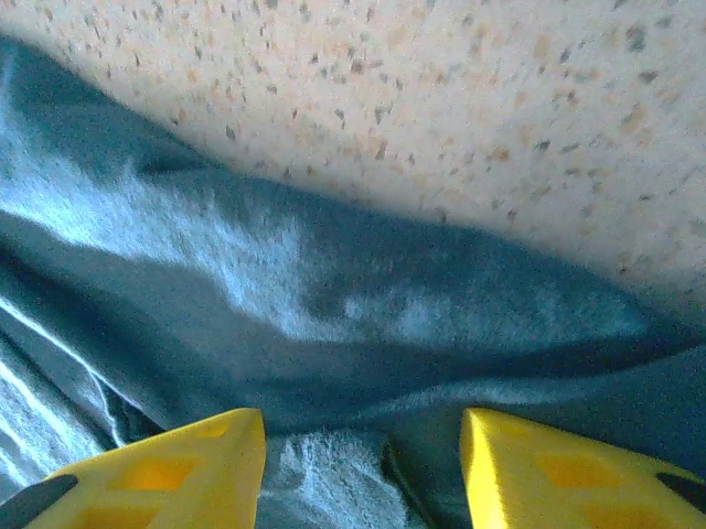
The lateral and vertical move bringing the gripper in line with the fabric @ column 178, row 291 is 5.2 cm to the left and 1.2 cm up.
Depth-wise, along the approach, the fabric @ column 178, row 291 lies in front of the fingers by 3.9 cm.
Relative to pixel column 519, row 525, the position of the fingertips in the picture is higher.
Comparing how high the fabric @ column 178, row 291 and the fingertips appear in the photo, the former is higher.
